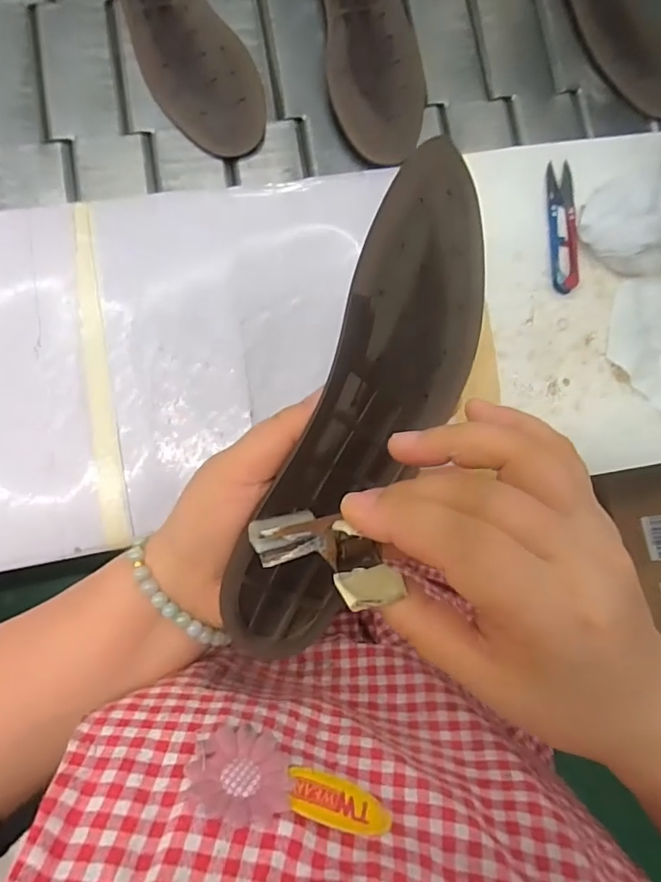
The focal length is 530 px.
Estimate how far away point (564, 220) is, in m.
0.394
